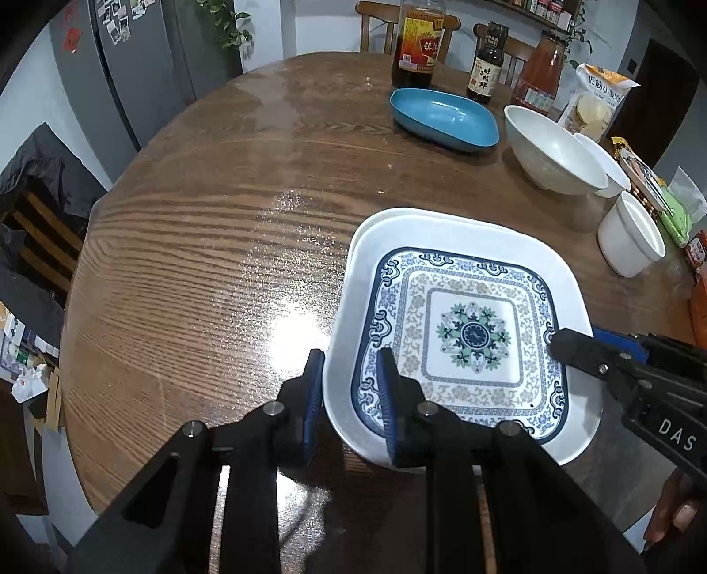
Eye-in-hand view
Depth reading at the point at [472, 268]? Measure in cm. Leave out the unit. 15.9
How far into the scene is the point at [287, 90], counting from the camera? Measure in cm. Leave out the unit. 31.1
Estimate the camera's range to the point at [213, 81]. Measure in cm. Leave out the unit. 82.6
Check whether the distance from the camera to the point at [379, 456] is below 19 cm. (yes/no) Yes
